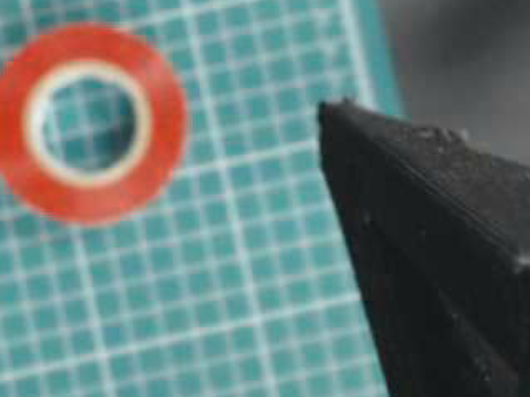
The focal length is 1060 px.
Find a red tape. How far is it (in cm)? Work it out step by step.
Position in the image: (70, 53)
Endpoints: (16, 194), (158, 52)
Apparent span = sqrt((158 - 16)**2 + (194 - 52)**2) = 201 px
True span ~ 6.3 cm
Distance from the camera = focal length * true span / apparent span = 1060 * 6.3 / 201 = 33.2 cm
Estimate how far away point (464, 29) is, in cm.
35.5
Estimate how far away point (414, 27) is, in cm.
35.5
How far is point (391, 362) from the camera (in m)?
0.134
